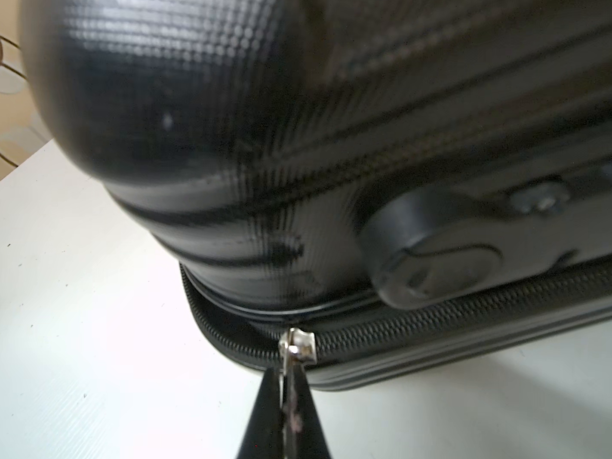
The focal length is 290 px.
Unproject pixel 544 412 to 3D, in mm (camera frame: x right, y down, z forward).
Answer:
(123, 89, 170)

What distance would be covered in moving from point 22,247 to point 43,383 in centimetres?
20.4

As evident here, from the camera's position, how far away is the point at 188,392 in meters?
0.20

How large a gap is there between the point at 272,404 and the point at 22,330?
33.8 cm

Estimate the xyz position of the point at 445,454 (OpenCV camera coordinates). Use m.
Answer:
(0.072, 0.112, 0.166)

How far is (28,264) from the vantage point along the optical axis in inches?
12.44

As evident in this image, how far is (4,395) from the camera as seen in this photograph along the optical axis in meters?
0.23

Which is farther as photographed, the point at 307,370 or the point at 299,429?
the point at 307,370

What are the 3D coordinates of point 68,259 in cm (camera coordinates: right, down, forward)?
(-27.5, 3.3, 30.5)

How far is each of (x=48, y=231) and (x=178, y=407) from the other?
30.8cm

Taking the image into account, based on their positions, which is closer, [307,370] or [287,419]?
[287,419]

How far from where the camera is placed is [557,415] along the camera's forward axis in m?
0.17

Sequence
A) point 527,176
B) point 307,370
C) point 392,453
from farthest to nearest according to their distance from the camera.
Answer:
point 392,453 > point 307,370 > point 527,176

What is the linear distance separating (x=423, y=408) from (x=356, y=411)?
0.124 feet

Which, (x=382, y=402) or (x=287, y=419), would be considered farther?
(x=382, y=402)

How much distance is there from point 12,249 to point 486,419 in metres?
0.52

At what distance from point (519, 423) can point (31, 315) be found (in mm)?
411

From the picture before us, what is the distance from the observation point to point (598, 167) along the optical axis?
0.238 ft

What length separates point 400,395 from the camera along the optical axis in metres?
0.18

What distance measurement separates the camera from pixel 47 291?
28.6 centimetres

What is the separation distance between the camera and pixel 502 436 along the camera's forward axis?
16.7 cm

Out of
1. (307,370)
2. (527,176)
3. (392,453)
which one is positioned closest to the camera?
(527,176)

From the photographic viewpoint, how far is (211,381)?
206 millimetres
